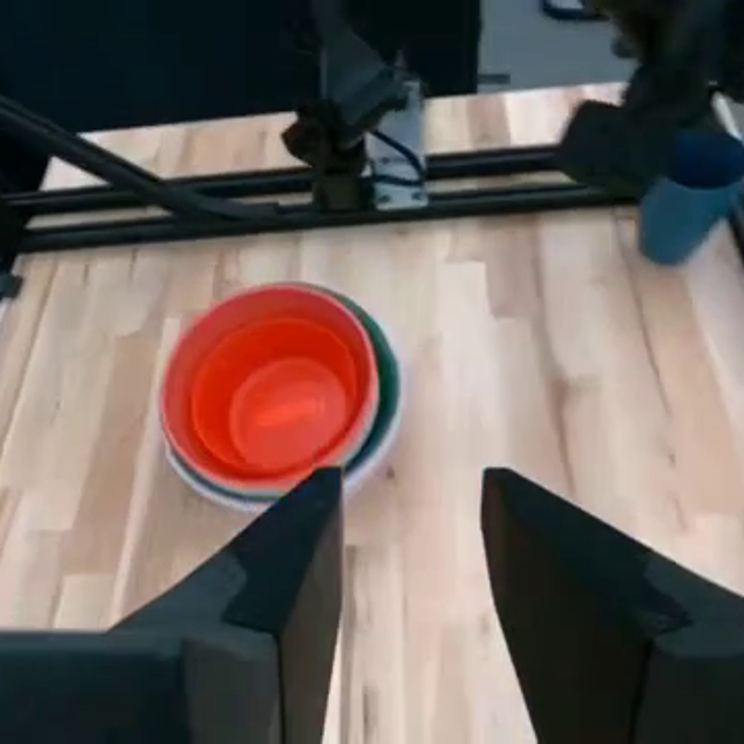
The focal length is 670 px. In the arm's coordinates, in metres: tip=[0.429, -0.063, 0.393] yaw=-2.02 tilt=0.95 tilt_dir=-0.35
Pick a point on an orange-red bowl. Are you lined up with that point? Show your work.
Orange-red bowl: at (284, 404)
Going straight down, the gripper lands at: (446, 735)
Error right in the picture: about -0.106 m
Error up in the picture: about 0.223 m
Picture right, in the arm's axes = (cos(yaw), sin(yaw)) = (cos(-2.02), sin(-2.02)) = (-0.434, -0.901)
Picture up, in the arm's axes = (-sin(yaw), cos(yaw)) = (0.901, -0.434)
Move = error right * picture right + error up * picture up = -0.106 * (-0.434, -0.901) + 0.223 * (0.901, -0.434) = (0.247, -0.001) m
New position = tip + move = (0.429, -0.063) + (0.247, -0.001) = (0.676, -0.064) m
Distance to move = sqrt(0.247^2 + (-0.001)^2) = 0.247 m
Lined up (within 0.02 m)? 0.247 >= 0.02, so no
